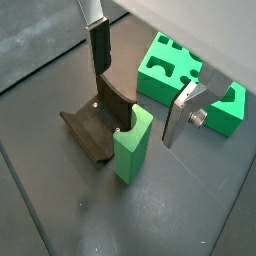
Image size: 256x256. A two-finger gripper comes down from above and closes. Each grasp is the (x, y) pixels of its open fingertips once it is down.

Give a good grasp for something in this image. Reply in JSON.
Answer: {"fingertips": [[109, 147], [155, 136]]}

